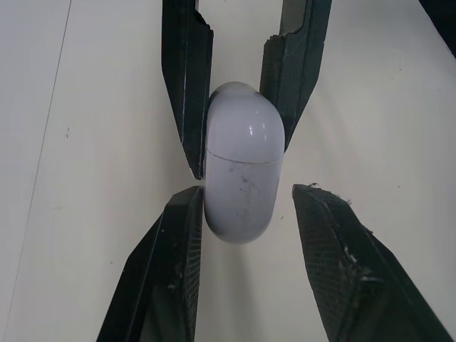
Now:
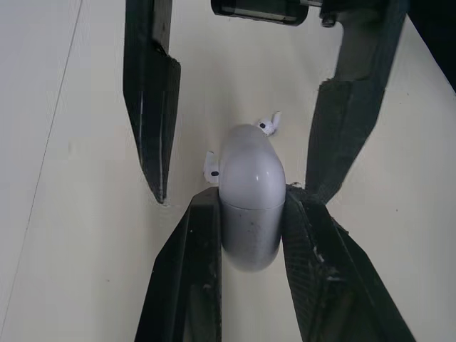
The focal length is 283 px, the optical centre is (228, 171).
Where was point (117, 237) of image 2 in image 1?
[116, 223]
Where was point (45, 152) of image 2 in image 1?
[41, 140]
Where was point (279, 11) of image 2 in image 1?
out of view
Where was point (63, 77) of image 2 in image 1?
[56, 63]
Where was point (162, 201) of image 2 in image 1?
moved
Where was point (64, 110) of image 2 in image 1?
[58, 97]
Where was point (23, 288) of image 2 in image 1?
[24, 276]
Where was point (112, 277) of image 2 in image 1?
[112, 263]
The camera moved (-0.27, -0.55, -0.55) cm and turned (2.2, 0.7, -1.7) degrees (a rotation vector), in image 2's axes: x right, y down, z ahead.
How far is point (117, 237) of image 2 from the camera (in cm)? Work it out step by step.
Same point in image 1: (116, 223)
Lens distortion: small
Corrected for the turn = (116, 223) rotated by (-2.2, -0.7, 1.7) degrees = (109, 231)
Disparity in x = 109 − 117 = -8 px, too small to triangulate
Estimated depth ≈ 19.6 cm
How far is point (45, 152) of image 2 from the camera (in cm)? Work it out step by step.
Same point in image 1: (41, 140)
Lens distortion: small
Corrected for the turn = (41, 140) rotated by (-2.2, -0.7, 1.7) degrees = (38, 145)
Disparity in x = 38 − 45 = -7 px, too small to triangulate
Estimated depth ≈ 23.5 cm
